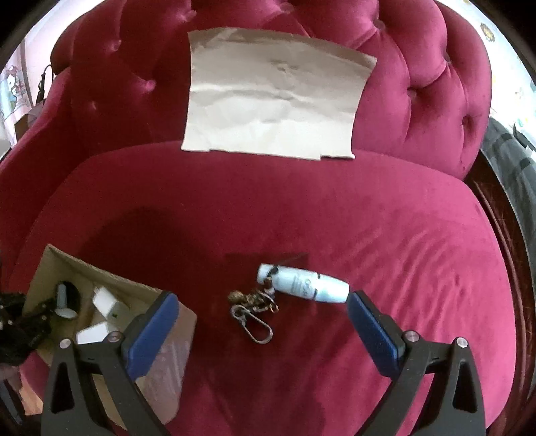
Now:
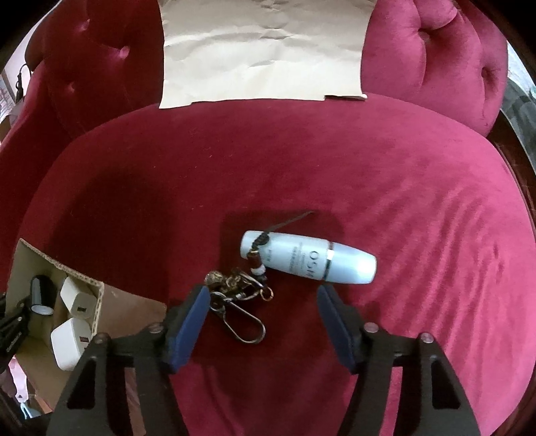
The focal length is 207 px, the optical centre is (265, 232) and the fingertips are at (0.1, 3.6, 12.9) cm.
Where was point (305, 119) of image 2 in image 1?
[304, 177]
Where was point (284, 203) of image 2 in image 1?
[286, 246]
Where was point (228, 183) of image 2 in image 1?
[242, 226]
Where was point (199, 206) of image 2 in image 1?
[219, 242]
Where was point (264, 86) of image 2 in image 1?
[272, 142]
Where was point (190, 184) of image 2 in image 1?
[211, 223]
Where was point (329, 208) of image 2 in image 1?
[319, 250]
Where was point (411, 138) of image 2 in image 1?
[388, 194]
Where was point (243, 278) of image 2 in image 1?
[259, 296]
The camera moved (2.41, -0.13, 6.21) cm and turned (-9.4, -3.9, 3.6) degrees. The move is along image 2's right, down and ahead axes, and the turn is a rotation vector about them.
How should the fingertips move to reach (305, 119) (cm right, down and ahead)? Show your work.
Match in image 1: (304, 177)
Lens distortion: too large to triangulate
Depth by eye ≈ 20.8 cm
Right of the camera ≈ 4.6 cm
Down from the camera ≈ -12.9 cm
Offset = (right, down, depth) - fingertips = (4.6, -12.9, 20.8) - (0.1, 3.6, 12.9) = (4.5, -16.5, 7.9) cm
Between the fingers? no
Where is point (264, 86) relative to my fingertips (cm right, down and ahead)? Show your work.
Match in image 1: (272, 142)
Lens distortion: too large to triangulate
Depth by eye ≈ 23.4 cm
Right of the camera ≈ -0.2 cm
Down from the camera ≈ -20.2 cm
Offset = (right, down, depth) - fingertips = (-0.2, -20.2, 23.4) - (0.1, 3.6, 12.9) = (-0.3, -23.8, 10.5) cm
Between the fingers? no
